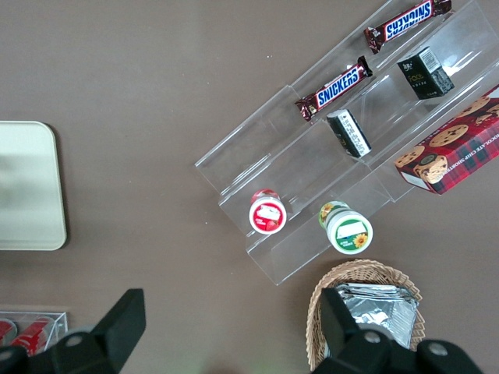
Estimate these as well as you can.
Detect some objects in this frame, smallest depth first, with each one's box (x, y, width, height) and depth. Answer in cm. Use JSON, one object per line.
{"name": "white red-labeled cup", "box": [249, 189, 38, 46], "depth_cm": 39.6}
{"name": "small black box", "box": [327, 109, 44, 49], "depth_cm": 42.8}
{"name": "brown chocolate bar", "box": [295, 56, 77, 65], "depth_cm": 49.2}
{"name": "silver foil packet", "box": [335, 283, 84, 65], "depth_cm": 57.9}
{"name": "clear plastic bin", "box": [196, 0, 256, 192], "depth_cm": 58.8}
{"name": "wicker basket", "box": [306, 259, 119, 111], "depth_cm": 61.7}

